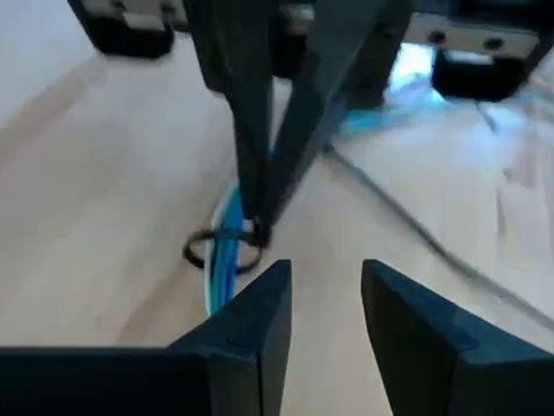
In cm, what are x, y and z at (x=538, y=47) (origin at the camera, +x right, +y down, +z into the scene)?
(9.4, -5.7, 13.2)

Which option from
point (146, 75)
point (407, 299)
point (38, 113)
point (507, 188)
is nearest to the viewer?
point (407, 299)

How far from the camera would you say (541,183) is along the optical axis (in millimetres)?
292

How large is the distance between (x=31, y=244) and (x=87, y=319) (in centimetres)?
4.2

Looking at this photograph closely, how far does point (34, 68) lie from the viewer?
212 millimetres

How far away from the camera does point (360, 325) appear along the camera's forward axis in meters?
0.184

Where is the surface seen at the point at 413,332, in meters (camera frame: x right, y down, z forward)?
(0.025, 0.023, 0.068)

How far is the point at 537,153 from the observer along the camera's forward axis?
312mm

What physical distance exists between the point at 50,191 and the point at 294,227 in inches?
4.78

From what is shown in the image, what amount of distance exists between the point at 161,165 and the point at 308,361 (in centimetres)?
12.4

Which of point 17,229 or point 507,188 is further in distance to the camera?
point 507,188

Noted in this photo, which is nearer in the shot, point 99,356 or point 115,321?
point 99,356

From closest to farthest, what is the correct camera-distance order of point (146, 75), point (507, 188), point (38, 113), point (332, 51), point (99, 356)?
point (99, 356) < point (332, 51) < point (38, 113) < point (146, 75) < point (507, 188)

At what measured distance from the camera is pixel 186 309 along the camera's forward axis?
16.5 cm

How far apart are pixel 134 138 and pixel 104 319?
10.0 cm

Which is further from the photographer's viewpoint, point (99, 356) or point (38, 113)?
point (38, 113)

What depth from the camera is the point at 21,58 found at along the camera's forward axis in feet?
0.699

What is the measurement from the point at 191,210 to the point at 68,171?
62mm

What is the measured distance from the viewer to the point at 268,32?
12.1 cm

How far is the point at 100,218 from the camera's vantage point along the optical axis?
176 mm

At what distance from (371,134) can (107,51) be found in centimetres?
17.4

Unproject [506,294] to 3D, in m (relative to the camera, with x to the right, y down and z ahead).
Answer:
(0.137, 0.052, 0.220)

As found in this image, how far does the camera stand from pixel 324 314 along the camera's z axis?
18.1cm
